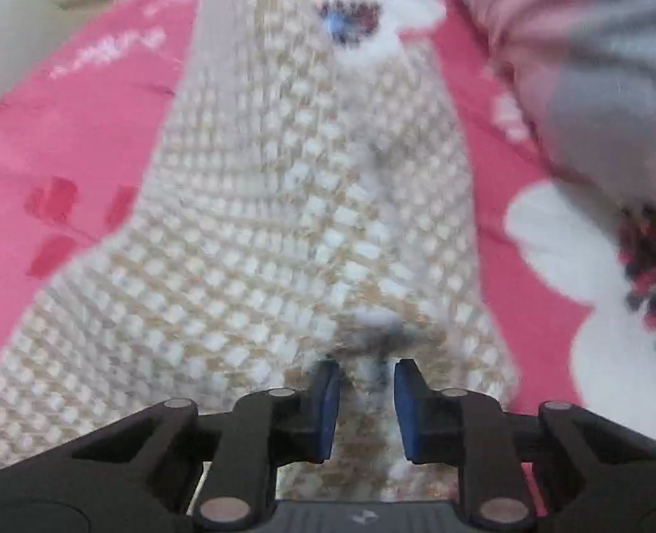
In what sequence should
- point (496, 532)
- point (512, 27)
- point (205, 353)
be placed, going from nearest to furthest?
point (496, 532)
point (205, 353)
point (512, 27)

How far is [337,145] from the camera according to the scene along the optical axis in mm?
152

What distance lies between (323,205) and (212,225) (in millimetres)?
54

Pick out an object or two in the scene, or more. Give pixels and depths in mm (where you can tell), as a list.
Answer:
- garment (242,249): 168 mm
- bed sheet (39,154)

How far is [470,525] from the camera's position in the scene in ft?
0.175

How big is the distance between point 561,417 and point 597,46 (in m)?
0.184

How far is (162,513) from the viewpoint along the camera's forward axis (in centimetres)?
5.4

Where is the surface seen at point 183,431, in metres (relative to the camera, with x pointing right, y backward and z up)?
(-0.026, -0.079, -0.029)

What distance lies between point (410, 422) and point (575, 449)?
3.7 cm

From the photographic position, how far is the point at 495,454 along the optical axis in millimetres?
69

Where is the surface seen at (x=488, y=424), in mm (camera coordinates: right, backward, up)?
(29, -81, -29)

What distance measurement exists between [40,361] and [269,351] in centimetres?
10.3

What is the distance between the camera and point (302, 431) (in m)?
0.088

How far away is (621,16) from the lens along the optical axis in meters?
0.164

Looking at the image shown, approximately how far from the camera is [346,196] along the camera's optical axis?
0.145 m

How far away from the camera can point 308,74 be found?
0.162 m

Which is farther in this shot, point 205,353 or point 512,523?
point 205,353

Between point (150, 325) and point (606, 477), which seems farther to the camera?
point (150, 325)
